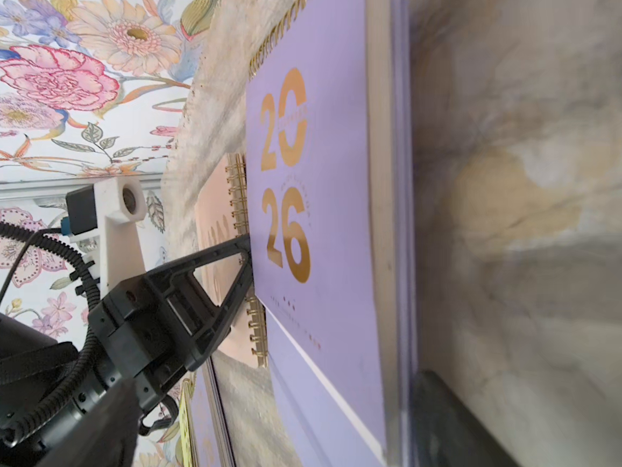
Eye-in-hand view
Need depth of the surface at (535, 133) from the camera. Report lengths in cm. 9.2 cm
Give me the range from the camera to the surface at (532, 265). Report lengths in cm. 9.8 cm
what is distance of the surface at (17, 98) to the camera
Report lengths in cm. 42.0 cm
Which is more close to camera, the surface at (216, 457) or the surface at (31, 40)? the surface at (31, 40)
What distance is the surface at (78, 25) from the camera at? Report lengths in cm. 32.0 cm
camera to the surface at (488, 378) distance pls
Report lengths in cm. 11.3 cm
